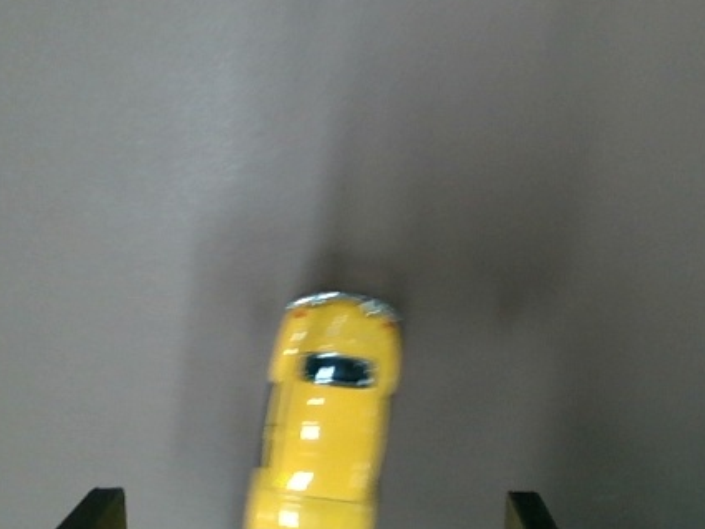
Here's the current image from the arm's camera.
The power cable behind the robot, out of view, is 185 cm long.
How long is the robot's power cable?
The power cable is 185 cm long.
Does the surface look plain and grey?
Yes, plain and grey.
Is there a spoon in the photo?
No, there is no spoon in the photo.
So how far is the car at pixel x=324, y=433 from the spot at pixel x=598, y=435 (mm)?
126 mm or so.
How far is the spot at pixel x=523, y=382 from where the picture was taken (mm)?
262 mm or so.
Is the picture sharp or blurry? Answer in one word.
Blurry
